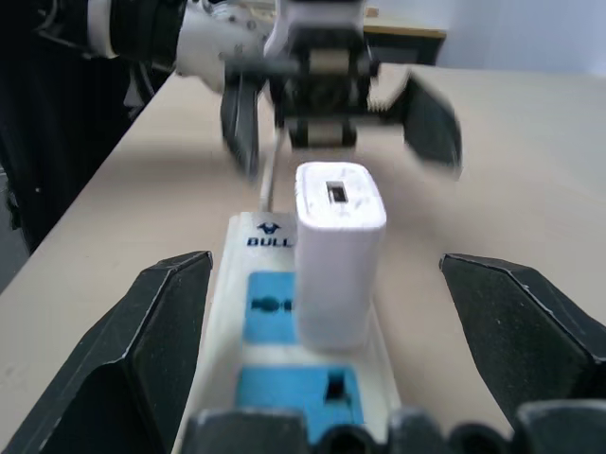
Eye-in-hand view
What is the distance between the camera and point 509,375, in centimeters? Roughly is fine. 8 cm or so.
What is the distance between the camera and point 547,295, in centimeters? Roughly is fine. 7 cm or so.
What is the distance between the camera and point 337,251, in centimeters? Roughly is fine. 10 cm or so.
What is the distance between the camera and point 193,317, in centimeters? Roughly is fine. 9 cm or so.
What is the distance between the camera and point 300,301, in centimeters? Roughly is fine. 12 cm or so.
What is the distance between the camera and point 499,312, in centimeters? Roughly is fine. 8 cm or so.
